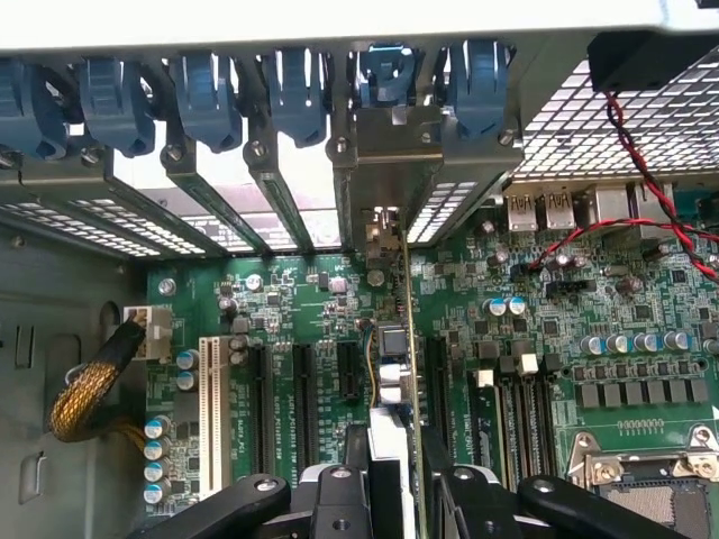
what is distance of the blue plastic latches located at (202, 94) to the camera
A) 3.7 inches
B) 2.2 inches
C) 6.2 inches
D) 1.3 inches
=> A) 3.7 inches
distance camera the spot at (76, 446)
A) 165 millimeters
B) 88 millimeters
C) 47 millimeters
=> A) 165 millimeters
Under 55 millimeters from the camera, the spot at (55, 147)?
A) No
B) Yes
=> A) No
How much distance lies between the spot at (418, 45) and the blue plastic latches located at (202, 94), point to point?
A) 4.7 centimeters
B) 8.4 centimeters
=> A) 4.7 centimeters
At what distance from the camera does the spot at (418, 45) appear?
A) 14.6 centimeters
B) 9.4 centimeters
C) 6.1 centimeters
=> B) 9.4 centimeters
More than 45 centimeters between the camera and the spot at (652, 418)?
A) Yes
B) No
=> B) No
